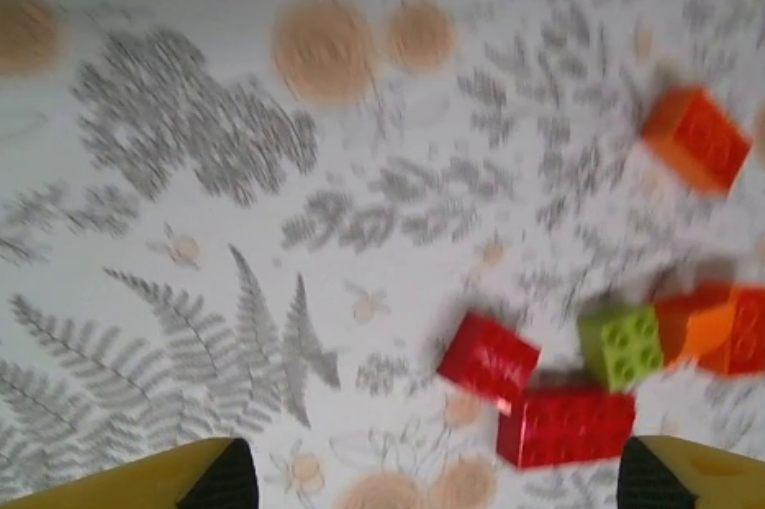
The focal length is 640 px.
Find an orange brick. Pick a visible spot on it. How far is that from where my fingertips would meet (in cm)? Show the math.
Where the fingertips would meet: pixel (437, 466), depth: about 9.4 cm
Orange brick: pixel (693, 138), depth: about 30.6 cm
Forward = object depth - fingertip depth = 30.6 - 9.4 = 21.2 cm
Right of the fingertips: about 12.7 cm
Down from the fingertips: about -8.0 cm
Total distance = sqrt(forward^2 + right^2 + down^2) = sqrt(21.2^2 + 12.7^2 + (-8.0)^2) = 26.0 cm
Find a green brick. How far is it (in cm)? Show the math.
Location: (621, 347)
Opposite edges: (614, 306), (627, 386)
Size in the image = sqrt((627 - 614)^2 + (386 - 306)^2) = 81 px
True size: about 3.8 cm
Depth = focal length * true size / size in the image = 640 * 3.8 / 81 = 30.0 cm
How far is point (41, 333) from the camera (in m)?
0.215
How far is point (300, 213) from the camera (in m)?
0.248
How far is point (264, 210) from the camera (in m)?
0.243
